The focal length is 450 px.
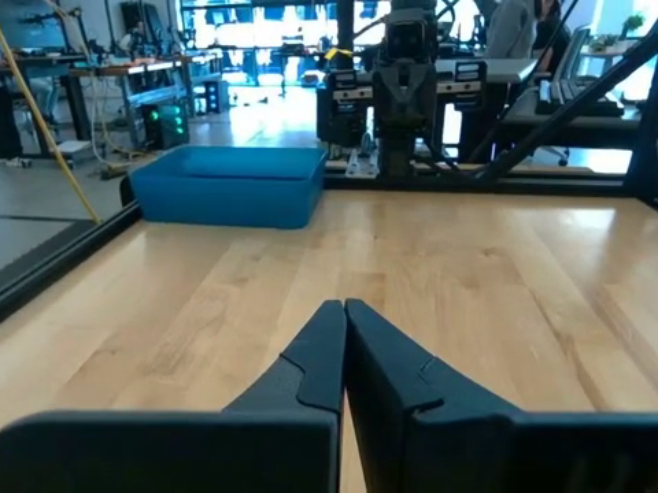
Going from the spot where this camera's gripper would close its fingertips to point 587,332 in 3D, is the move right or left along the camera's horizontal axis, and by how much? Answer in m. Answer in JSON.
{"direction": "right", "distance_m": 0.212}

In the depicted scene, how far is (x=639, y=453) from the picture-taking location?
3.6 cm

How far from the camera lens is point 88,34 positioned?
13.546 feet

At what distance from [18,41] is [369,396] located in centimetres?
490.2

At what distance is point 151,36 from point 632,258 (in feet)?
16.579

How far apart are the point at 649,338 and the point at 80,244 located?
575 millimetres

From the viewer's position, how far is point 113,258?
503 mm

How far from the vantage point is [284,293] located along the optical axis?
1.433ft

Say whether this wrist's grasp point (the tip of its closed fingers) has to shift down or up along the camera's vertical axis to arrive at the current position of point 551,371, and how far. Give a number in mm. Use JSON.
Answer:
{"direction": "down", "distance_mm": 73}

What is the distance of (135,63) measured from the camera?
4.058 metres

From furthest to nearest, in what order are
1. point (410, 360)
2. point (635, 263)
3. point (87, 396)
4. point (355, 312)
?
point (635, 263) > point (87, 396) > point (355, 312) > point (410, 360)

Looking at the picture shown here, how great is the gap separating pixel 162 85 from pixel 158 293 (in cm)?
483.5

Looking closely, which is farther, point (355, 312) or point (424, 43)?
point (424, 43)

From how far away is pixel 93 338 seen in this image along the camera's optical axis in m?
0.364

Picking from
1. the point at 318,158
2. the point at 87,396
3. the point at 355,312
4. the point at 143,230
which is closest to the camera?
the point at 355,312

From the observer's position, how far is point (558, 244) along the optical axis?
54.2cm

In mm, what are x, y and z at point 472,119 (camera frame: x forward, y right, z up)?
(990, 311, 276)

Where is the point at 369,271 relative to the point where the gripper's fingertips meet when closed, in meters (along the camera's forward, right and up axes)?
(0.367, 0.039, -0.007)

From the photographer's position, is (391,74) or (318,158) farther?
(318,158)

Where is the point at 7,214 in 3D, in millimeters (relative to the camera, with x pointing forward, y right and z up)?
(2981, -2275, 228)

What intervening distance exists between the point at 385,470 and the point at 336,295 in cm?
36.5

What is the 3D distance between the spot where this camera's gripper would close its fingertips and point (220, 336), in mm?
284

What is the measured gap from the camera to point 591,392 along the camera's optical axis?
31.7 cm

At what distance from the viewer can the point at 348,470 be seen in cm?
25.4

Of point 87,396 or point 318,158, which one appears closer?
point 87,396

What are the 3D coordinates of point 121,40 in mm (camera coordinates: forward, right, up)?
(4349, -2100, 2084)

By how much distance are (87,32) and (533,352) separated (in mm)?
5020
